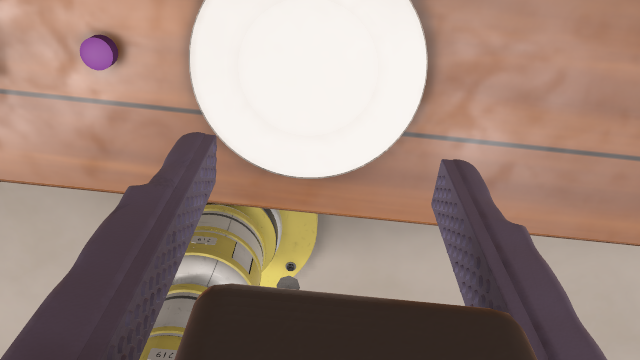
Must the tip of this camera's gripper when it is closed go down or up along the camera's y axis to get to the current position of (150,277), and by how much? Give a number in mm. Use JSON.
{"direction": "down", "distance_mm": 22}

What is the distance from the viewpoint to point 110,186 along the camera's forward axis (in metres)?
0.33

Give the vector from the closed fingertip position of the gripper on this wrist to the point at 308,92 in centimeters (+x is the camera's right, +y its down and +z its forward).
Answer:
(-0.9, -4.6, 13.0)

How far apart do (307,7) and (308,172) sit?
0.310ft

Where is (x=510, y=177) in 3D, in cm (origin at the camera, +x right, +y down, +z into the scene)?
(11.7, -0.2, 32.5)

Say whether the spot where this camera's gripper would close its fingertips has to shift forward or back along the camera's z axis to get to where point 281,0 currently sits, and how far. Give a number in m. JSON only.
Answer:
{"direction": "forward", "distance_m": 0.107}

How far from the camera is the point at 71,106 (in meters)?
0.31

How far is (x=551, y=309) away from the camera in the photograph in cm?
10.3

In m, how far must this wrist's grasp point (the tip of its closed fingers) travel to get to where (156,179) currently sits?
0.06

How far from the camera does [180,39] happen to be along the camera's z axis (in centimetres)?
29.1

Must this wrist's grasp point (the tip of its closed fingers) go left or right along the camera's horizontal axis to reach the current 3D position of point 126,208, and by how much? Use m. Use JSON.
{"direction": "left", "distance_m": 0.046}

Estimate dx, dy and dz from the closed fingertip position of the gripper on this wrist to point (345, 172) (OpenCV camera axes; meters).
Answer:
(0.013, -0.001, 0.148)

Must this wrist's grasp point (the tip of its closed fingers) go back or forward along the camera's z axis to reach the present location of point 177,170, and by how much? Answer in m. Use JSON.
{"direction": "back", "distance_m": 0.030}

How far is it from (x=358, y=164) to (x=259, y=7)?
104mm

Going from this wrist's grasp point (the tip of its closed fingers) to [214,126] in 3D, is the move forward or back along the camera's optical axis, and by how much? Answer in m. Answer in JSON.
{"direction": "forward", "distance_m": 0.137}

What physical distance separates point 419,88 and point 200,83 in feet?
0.40

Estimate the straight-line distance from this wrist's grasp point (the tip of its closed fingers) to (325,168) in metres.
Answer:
0.15

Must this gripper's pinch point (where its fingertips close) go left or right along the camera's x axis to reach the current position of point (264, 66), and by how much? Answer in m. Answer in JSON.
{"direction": "left", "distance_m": 0.033}

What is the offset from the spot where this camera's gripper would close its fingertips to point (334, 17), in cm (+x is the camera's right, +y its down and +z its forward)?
(0.5, -8.3, 11.1)

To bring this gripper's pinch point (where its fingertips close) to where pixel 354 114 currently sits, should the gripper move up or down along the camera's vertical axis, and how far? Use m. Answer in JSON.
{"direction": "up", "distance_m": 0.034}
